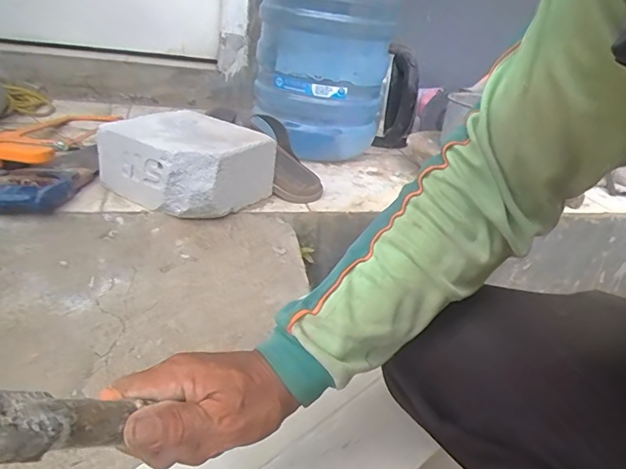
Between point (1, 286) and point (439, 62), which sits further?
point (439, 62)

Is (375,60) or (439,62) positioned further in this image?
(439,62)

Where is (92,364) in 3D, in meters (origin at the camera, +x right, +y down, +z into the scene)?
(-0.236, 0.139, 0.510)

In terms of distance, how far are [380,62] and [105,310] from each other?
2.226ft

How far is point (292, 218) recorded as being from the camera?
0.740 meters

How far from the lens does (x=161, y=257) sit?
0.623m

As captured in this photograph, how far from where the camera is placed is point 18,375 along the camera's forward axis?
48.4 cm

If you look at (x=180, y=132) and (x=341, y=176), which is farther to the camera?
(x=341, y=176)

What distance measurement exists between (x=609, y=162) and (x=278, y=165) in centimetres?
53.5

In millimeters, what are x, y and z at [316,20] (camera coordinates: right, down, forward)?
(7, -381, 849)

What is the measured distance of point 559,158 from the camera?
0.317 metres

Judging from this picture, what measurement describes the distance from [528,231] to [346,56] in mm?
606

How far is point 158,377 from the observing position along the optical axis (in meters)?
0.310

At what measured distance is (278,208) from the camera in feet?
2.421

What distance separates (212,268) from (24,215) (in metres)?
0.253

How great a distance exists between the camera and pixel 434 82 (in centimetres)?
129.8

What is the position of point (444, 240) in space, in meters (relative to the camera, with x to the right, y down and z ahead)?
(0.099, 0.005, 0.361)

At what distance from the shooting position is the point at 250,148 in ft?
2.253

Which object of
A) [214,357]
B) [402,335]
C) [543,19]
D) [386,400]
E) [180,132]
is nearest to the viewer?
[543,19]

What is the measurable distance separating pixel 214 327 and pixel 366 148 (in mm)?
582

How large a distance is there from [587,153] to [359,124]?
67.0 centimetres

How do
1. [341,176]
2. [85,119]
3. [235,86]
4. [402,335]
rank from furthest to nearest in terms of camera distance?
[235,86] > [85,119] > [341,176] > [402,335]

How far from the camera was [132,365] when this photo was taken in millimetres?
514
